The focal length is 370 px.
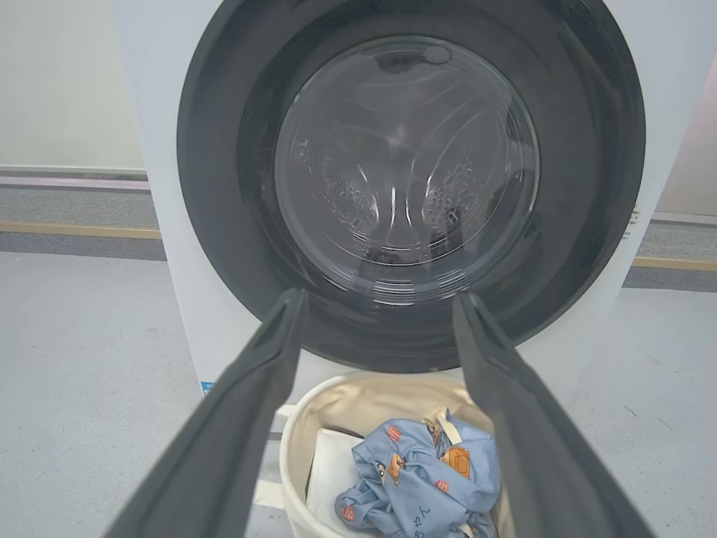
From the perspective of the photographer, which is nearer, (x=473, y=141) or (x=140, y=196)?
(x=473, y=141)

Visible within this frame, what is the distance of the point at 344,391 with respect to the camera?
0.55 m

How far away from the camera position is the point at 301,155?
433 mm

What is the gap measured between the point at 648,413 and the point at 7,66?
211.6cm

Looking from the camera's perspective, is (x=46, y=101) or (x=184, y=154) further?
(x=46, y=101)

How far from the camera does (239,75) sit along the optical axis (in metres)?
0.36

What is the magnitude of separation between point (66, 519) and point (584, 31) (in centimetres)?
91.8

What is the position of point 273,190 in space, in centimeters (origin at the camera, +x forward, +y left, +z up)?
(45.1, 10.0, 9.3)

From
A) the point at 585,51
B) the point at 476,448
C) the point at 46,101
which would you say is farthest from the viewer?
the point at 46,101

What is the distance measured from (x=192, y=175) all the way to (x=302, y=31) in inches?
7.22

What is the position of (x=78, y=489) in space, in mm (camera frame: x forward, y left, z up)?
(629, 456, -358)

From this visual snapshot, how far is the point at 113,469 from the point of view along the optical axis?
2.163 ft

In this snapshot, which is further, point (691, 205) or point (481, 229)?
point (691, 205)

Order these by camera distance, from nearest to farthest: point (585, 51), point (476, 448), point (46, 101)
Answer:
point (585, 51), point (476, 448), point (46, 101)

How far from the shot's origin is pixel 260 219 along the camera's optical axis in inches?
17.68

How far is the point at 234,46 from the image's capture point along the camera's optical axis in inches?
13.38

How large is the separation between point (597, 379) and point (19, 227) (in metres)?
1.76

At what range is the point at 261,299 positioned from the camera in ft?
1.55

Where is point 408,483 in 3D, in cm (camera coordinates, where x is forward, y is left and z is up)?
(41.1, -5.6, -23.8)

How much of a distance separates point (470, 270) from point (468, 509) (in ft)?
0.91

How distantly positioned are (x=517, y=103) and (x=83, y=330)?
3.637 ft

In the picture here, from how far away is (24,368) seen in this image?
2.857 feet

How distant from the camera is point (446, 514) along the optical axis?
0.39 m
